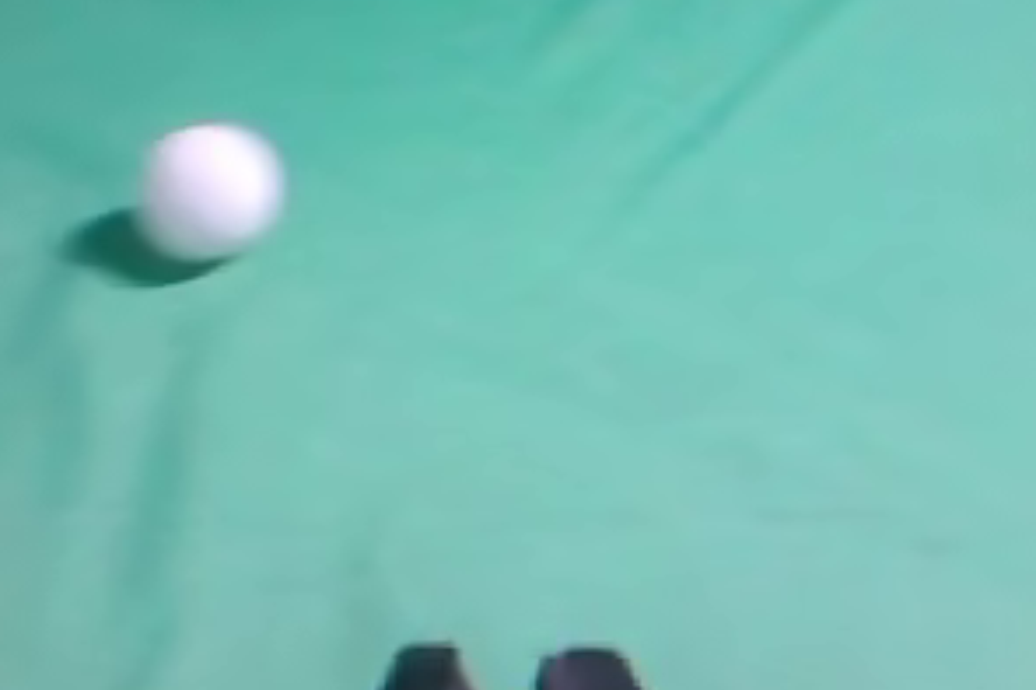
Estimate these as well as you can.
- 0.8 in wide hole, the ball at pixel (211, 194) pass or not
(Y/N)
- N
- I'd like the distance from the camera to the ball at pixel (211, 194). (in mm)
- 500 mm
